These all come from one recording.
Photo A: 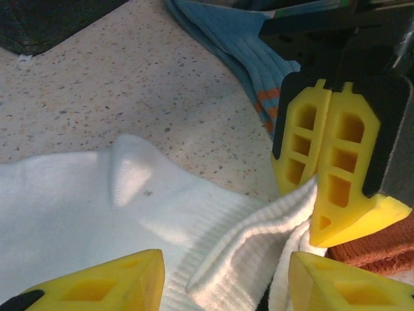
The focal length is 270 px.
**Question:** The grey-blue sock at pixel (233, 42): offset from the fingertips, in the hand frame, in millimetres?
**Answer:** The hand-frame displacement from the fingertips to the grey-blue sock at pixel (233, 42) is 4 mm right, 63 mm up and 182 mm forward.

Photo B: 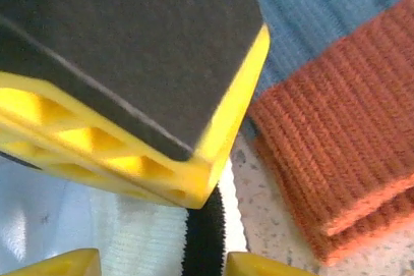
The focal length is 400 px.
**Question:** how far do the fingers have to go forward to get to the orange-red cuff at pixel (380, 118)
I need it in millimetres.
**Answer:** Along where the gripper points, the separation between its tips and the orange-red cuff at pixel (380, 118) is 20 mm.

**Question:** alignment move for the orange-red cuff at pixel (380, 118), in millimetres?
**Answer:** Centering the claw on the orange-red cuff at pixel (380, 118) means moving it 53 mm right and 31 mm up.

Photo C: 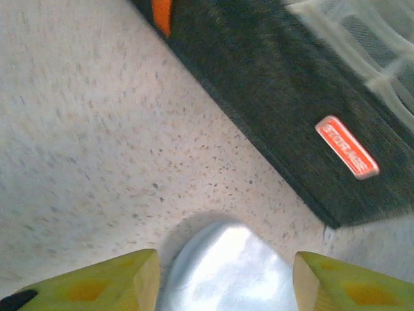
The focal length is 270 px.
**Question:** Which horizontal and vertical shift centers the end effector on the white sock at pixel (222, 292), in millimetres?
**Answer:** To line the gripper up with the white sock at pixel (222, 292), it should move 2 mm left and 93 mm down.

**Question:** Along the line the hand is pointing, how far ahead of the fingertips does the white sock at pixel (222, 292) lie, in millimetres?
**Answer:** Ignoring sideways offset, the white sock at pixel (222, 292) is ahead of the fingertips along the tool axis by 62 mm.

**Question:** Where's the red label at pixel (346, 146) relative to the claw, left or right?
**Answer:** Horizontally, the red label at pixel (346, 146) is offset from the gripper to the right.

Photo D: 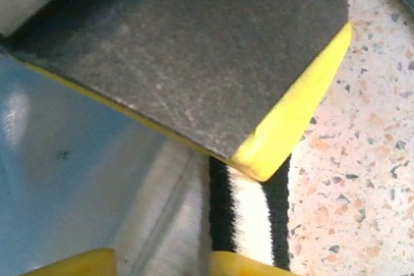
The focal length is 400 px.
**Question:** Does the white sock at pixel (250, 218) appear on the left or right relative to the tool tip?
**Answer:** Measured against the claw, the white sock at pixel (250, 218) lies right.

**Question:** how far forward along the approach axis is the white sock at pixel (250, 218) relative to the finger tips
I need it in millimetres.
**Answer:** Along the gripper's pointing direction, the white sock at pixel (250, 218) lies ahead of the fingertips by 17 mm.

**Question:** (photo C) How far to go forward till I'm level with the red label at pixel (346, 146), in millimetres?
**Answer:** Moving straight along its axis, the tool tip reaches the level of the red label at pixel (346, 146) after 98 mm.

